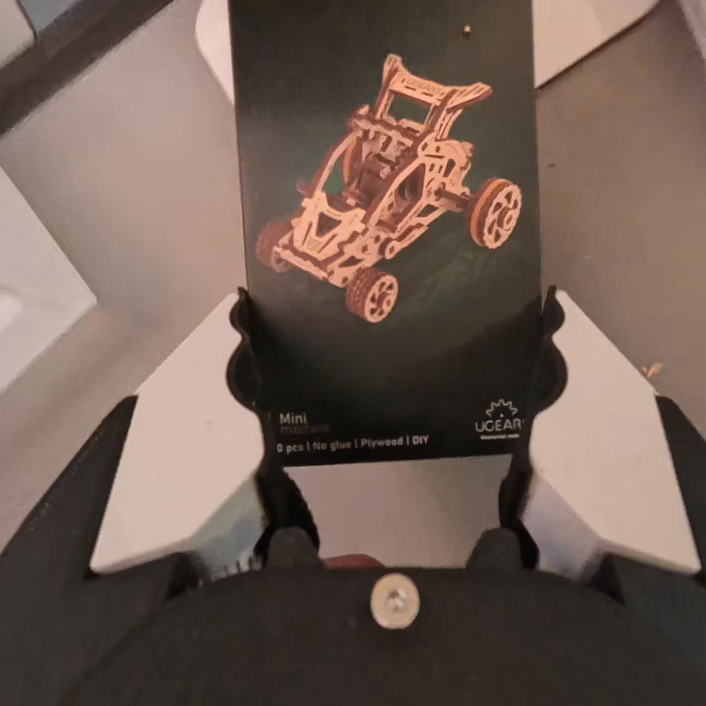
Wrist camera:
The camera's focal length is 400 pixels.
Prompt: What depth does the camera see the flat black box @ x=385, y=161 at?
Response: 4.6 in

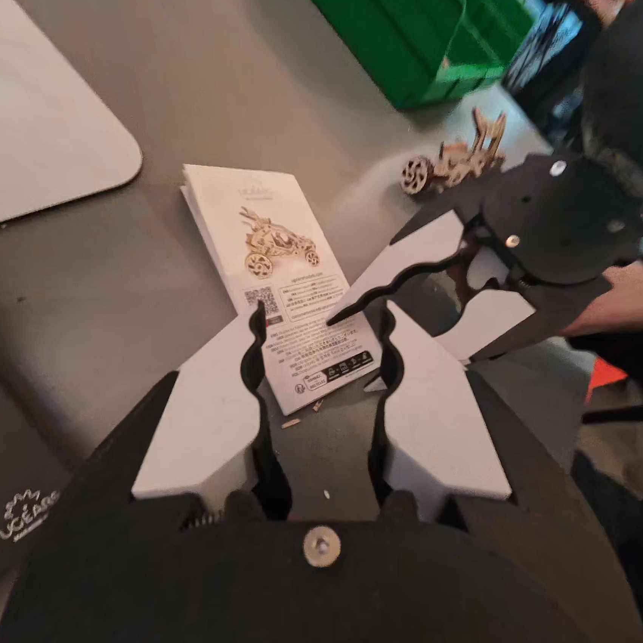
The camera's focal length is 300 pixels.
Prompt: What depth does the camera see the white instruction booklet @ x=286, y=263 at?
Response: 8.4 in

